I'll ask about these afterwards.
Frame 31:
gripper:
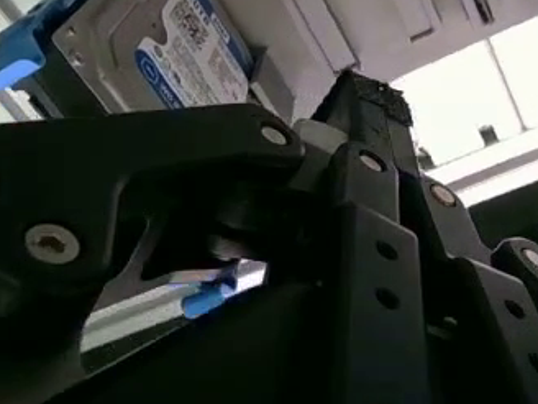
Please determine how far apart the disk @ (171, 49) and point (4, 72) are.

Estimated: 8.0 centimetres.

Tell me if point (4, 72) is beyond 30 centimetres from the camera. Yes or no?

no

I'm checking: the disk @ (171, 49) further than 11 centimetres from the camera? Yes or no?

yes

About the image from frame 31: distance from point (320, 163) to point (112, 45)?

That's roughly 12.3 centimetres.

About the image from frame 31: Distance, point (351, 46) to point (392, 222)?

Looks like 25.0 centimetres.

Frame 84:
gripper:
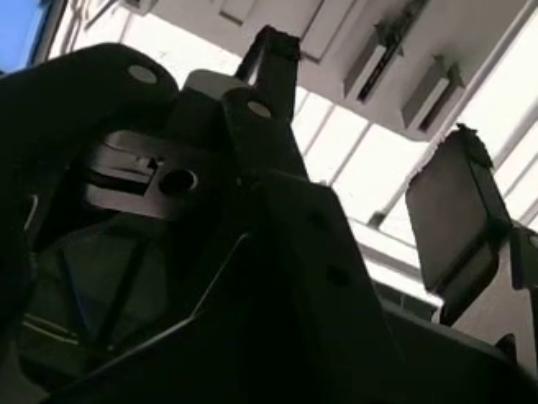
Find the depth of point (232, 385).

7.3 centimetres, roughly.

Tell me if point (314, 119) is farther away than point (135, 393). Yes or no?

yes

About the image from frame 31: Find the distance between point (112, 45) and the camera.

21.6 centimetres.

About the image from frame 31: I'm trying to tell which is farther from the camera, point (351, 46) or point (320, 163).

The farther one is point (351, 46).

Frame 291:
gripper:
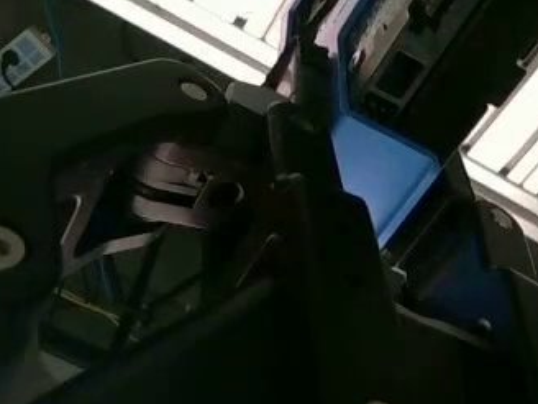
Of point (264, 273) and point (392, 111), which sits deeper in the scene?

I think point (392, 111).

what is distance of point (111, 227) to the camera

Depth: 10.6 centimetres.

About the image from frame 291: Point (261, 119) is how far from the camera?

It's roughly 11.6 centimetres from the lens.

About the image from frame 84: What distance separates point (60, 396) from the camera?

The depth is 6.5 centimetres.

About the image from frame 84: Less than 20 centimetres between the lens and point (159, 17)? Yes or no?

no

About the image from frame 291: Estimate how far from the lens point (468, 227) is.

The depth is 12.0 centimetres.

